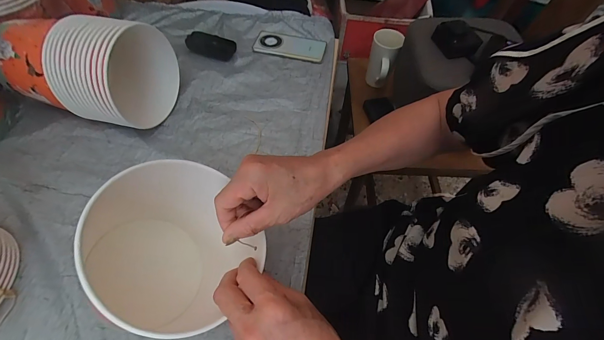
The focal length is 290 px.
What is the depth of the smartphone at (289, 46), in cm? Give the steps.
Edges: (255, 40), (324, 53)
Real size across the view ≈ 16.3 cm
Size in pixels = √((324 − 255)² + (53 − 40)²) = 70 px
Distance = focal length × real size / size in pixels = 290 × 16.3 / 70 = 67.5 cm
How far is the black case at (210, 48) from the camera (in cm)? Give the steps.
Edges: (185, 38), (234, 53)
Real size across the view ≈ 11.4 cm
Size in pixels = √((234 − 185)² + (53 − 38)²) = 51 px
Distance = focal length × real size / size in pixels = 290 × 11.4 / 51 = 64.8 cm
